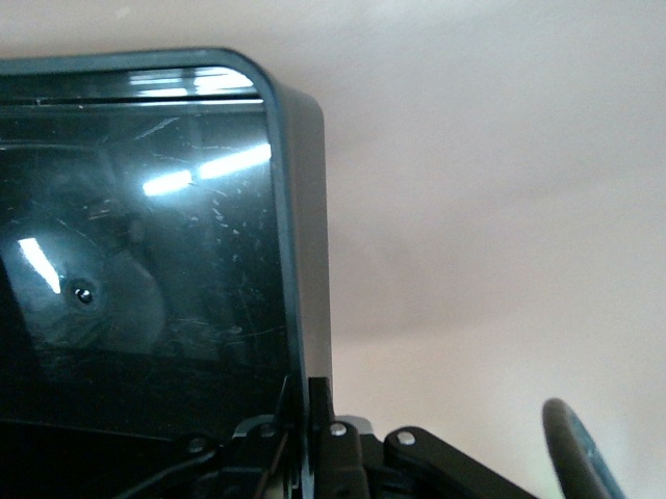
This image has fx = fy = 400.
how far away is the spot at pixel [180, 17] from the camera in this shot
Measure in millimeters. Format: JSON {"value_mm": 248}
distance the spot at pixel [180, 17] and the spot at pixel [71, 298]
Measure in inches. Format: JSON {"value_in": 7.3}
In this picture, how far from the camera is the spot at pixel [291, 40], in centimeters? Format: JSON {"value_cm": 26.0}
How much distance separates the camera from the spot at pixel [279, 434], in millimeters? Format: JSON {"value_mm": 116}
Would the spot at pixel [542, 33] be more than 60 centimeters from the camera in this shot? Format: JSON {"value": false}
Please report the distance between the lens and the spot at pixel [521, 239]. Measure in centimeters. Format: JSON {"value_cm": 34.3}
